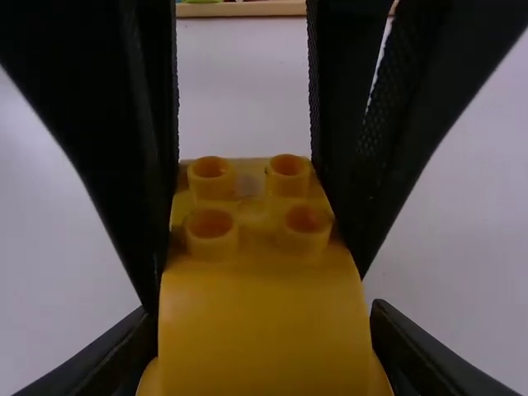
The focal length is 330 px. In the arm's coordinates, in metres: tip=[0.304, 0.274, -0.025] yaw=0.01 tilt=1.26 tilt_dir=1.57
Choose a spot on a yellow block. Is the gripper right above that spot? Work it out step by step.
Yellow block: at (265, 313)
Going straight down, the gripper lands at: (267, 320)
Error right in the picture ≈ -0.001 m
Error up in the picture ≈ -0.020 m (measured in the arm's xy plane; from this camera angle, the point appears above the landing spot)
Picture right, in the arm's axes = (cos(yaw), sin(yaw)) = (cos(0.01), sin(0.01)) = (1.000, 0.010)
Picture up, in the arm's axes = (-sin(yaw), cos(yaw)) = (-0.010, 1.000)
Move = error right × picture right + error up × picture up = -0.001 × (1.000, 0.010) + (-0.020) × (-0.010, 1.000) = (-0.001, -0.020) m
Target = tip + move = (0.304, 0.274) + (-0.001, -0.020) = (0.303, 0.254) m
Length of the move = √((-0.001)² + (-0.020)²) = 0.02002 m
Lined up (within 0.02 m)? 0.02002 ≥ 0.02, so no
